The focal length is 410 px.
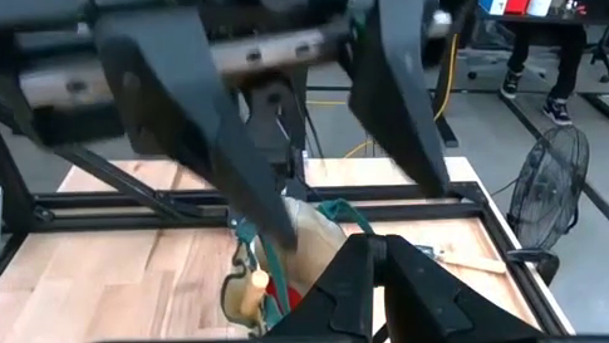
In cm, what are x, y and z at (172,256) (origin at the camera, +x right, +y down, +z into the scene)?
(-19.3, 12.6, 61.6)

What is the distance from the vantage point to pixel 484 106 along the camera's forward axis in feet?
9.29

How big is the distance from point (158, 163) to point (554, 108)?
2.81m

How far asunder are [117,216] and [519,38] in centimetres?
286.5

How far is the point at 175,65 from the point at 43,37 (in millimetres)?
41

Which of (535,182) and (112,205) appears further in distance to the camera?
(535,182)

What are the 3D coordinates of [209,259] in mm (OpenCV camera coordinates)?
(-139, 130, 613)

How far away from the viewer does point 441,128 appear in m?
2.57

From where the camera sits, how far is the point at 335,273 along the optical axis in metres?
0.08

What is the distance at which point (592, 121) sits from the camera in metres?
2.76

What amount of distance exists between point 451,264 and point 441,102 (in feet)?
7.47

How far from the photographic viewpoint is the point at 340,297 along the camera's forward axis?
2.71 inches

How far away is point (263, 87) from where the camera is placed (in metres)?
0.18

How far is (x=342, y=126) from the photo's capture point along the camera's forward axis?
2577 millimetres

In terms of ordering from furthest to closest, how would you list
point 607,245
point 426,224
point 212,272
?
point 607,245, point 426,224, point 212,272

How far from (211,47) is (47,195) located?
2.165ft

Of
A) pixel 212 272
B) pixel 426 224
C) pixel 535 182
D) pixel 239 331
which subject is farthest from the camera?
pixel 535 182

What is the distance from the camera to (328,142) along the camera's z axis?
2.43 meters

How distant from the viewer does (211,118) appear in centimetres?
12.5

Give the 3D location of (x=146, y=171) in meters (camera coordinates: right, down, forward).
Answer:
(-0.289, 0.000, 0.778)

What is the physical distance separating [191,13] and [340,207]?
37.9 centimetres

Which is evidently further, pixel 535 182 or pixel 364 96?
pixel 535 182
